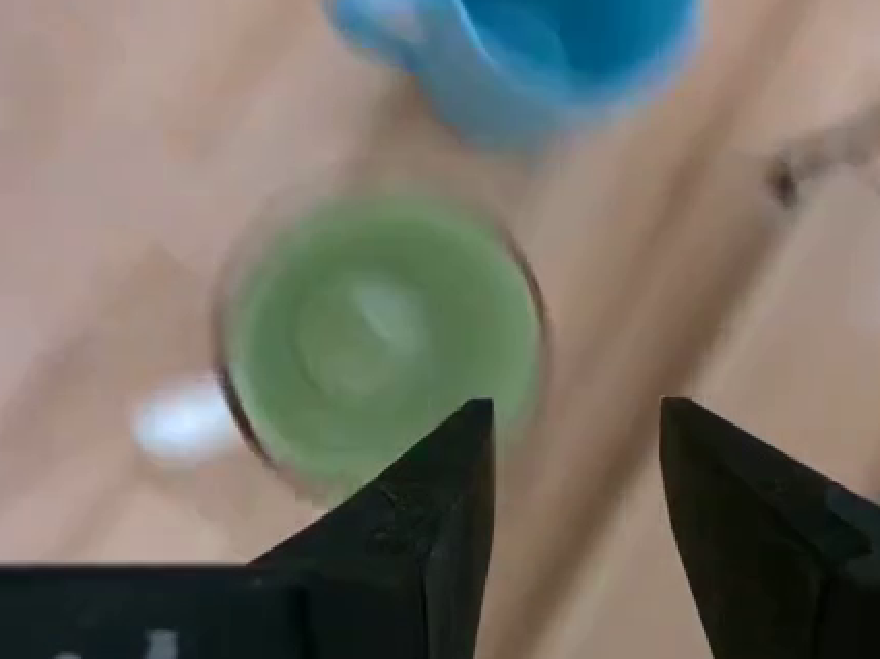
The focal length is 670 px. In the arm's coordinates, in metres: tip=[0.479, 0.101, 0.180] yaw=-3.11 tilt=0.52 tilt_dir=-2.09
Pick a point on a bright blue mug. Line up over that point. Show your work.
Bright blue mug: pixel (538, 15)
Spot straight below the gripper: (421, 382)
Gap right in the picture ≈ 0.043 m
Gap up in the picture ≈ 0.157 m
Picture right, in the arm's axes = (cos(yaw), sin(yaw)) = (cos(-3.11), sin(-3.11)) = (-1.000, -0.032)
Picture up, in the arm's axes = (-sin(yaw), cos(yaw)) = (0.032, -1.000)
Move = gap right × picture right + gap up × picture up = 0.043 × (-1.000, -0.032) + 0.157 × (0.032, -1.000) = (-0.038, -0.158) m
Target = tip + move = (0.479, 0.101) + (-0.038, -0.158) = (0.441, -0.057) m
Length of the move = √((-0.038)² + (-0.158)²) = 0.163 m
Lined up before moving (within 0.02 m)? 0.163 ≥ 0.02, so no
